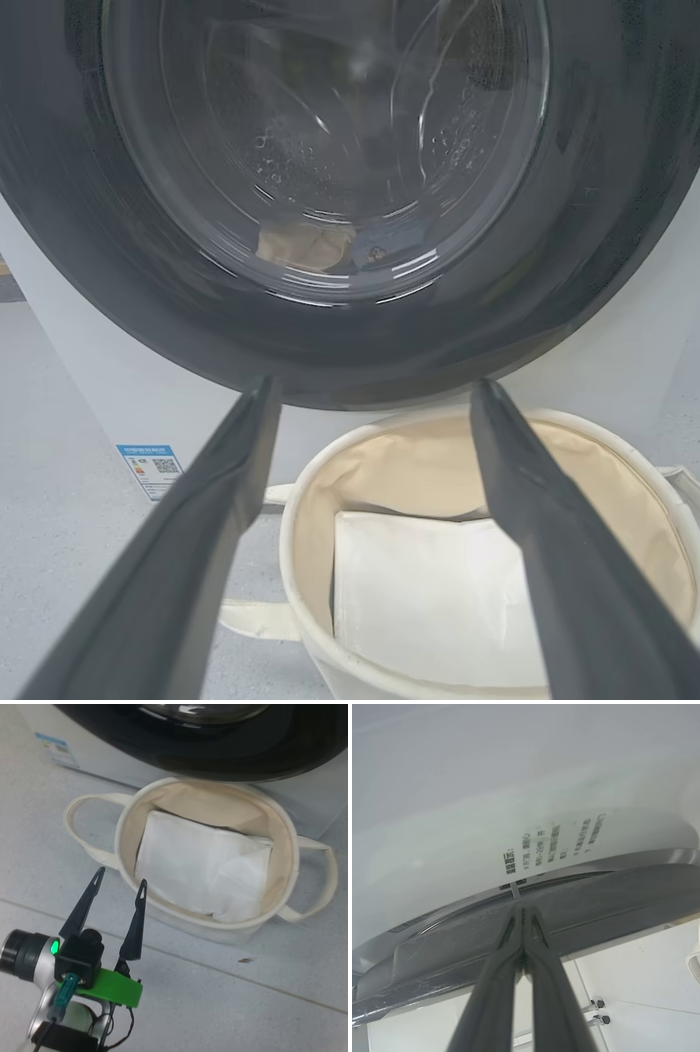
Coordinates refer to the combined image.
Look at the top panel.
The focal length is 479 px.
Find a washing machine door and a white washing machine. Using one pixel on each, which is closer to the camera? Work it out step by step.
Washing machine door: at (627, 196), depth ≈ 31.0 cm
White washing machine: at (93, 390), depth ≈ 50.5 cm
Compare the depths: 31.0 < 50.5
Closer: washing machine door
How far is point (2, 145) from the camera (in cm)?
30.5
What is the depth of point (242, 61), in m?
0.38
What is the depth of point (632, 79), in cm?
27.5
